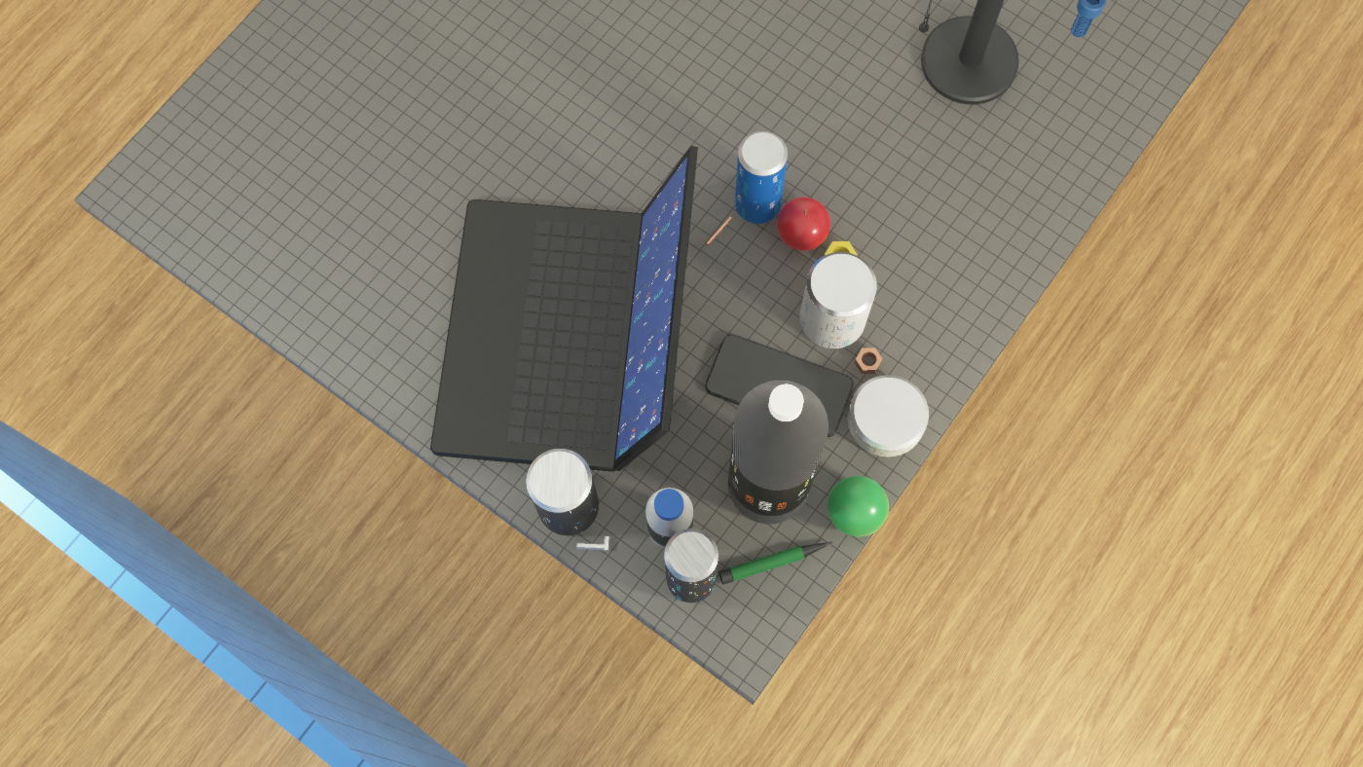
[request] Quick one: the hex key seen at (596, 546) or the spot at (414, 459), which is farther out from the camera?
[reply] My answer is the spot at (414, 459).
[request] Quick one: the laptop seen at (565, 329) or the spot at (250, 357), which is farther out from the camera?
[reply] My answer is the spot at (250, 357).
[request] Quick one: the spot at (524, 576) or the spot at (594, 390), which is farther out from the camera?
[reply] My answer is the spot at (524, 576).
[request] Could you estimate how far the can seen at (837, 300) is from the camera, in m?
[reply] 1.52 m, roughly.
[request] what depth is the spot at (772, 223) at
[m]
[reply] About 1.66 m.
